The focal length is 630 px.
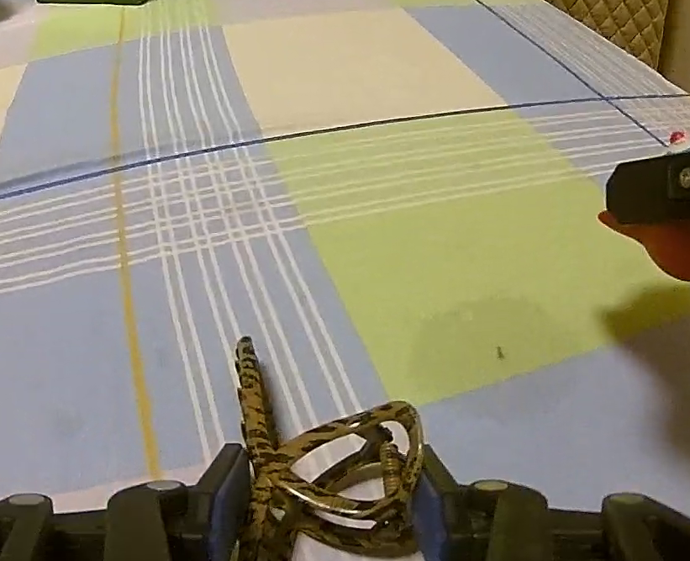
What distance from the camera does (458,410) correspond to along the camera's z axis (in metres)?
0.195

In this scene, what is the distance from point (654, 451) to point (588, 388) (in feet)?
0.106

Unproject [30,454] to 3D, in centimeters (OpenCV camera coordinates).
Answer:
(-9.9, 5.4, 17.4)

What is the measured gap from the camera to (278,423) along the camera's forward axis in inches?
7.50

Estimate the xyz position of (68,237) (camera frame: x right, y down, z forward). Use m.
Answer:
(-0.120, -0.019, 0.254)

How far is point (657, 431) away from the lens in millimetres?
188

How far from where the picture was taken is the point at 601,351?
0.215 metres

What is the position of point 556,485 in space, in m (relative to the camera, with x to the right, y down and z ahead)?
(0.064, 0.061, 0.174)

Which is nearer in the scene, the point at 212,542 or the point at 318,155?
the point at 212,542

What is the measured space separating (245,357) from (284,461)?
0.163ft

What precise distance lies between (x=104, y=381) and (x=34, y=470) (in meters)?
0.040

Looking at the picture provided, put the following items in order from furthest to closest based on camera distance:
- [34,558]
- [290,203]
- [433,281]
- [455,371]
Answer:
[290,203], [433,281], [455,371], [34,558]

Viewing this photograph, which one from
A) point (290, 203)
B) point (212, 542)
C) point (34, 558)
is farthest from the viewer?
point (290, 203)

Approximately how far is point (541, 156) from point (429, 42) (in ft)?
0.507

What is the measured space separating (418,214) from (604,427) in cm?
12.5

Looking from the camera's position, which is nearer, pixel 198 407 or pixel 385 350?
pixel 198 407

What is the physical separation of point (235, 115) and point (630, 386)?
24.3 centimetres

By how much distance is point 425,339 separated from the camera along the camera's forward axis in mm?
218

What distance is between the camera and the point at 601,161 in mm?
315

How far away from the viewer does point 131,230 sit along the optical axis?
0.851 feet

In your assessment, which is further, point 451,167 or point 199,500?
point 451,167

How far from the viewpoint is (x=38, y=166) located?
295 millimetres

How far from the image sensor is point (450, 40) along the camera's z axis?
42.6 centimetres
